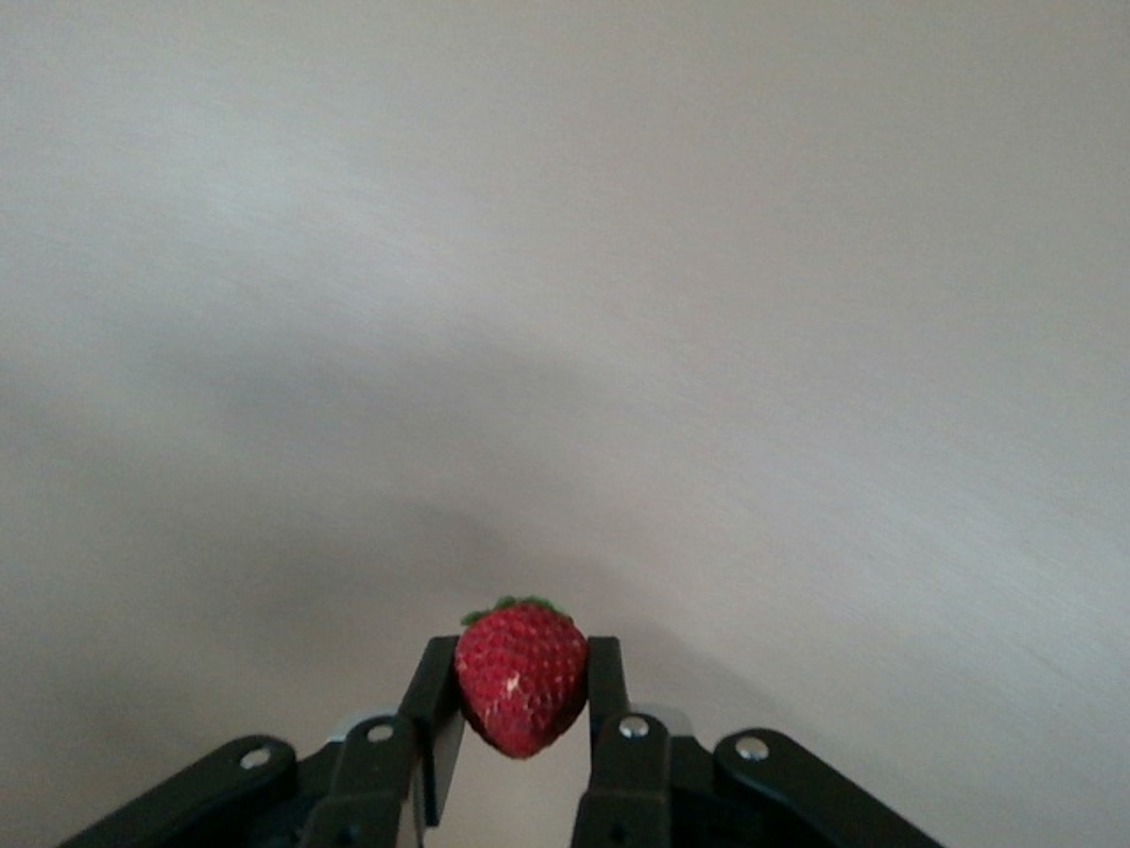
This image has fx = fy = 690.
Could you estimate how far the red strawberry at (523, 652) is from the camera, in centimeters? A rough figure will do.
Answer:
It's roughly 14 centimeters from the lens.
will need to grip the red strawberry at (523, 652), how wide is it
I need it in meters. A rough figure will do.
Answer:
0.03 meters wide.
